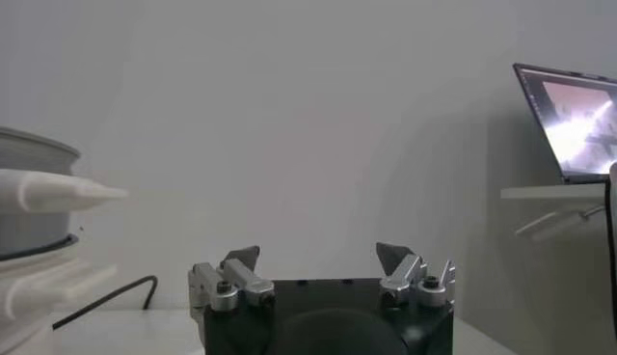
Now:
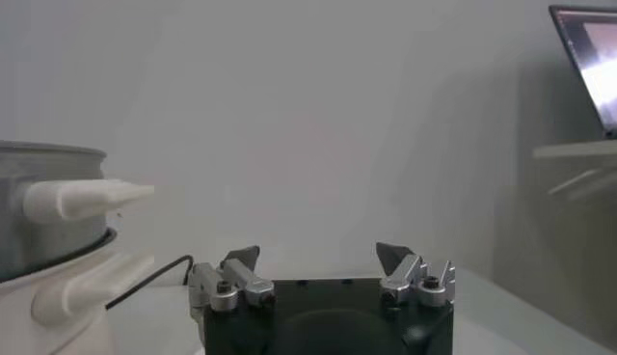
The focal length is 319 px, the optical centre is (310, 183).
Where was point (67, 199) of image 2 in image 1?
[31, 187]
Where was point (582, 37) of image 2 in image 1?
[542, 92]
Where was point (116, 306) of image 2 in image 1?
[63, 326]
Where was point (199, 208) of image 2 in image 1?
[169, 226]
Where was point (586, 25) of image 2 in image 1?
[545, 83]
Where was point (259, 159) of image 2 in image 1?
[237, 180]
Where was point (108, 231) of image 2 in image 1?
[69, 236]
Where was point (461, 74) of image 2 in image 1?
[436, 116]
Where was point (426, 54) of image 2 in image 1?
[405, 94]
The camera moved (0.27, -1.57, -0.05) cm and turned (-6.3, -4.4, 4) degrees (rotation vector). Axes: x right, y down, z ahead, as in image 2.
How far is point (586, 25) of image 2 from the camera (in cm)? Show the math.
In image 1: (545, 83)
Lens distortion: small
Corrected for the turn = (545, 83) rotated by (6.3, 4.4, -4) degrees = (588, 16)
Shift in y = 16 − 25 = -9 px, too small to triangulate
Depth by eye ≈ 52.9 cm
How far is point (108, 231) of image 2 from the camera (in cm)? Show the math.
In image 1: (69, 236)
Lens distortion: small
Corrected for the turn = (69, 236) rotated by (6.3, 4.4, -4) degrees = (111, 213)
Shift in y = 213 − 231 = -18 px
Pixels from centre = 213 − 183 = 30 px
Depth = (focal length × move down − pixels from centre × move ahead) / shift = (319 × (-1.57) − 30 × (-0.05)) / (-18) = (-500.83 − (-1.5)) / (-18) = -499.33 / (-18) = 27.7 cm
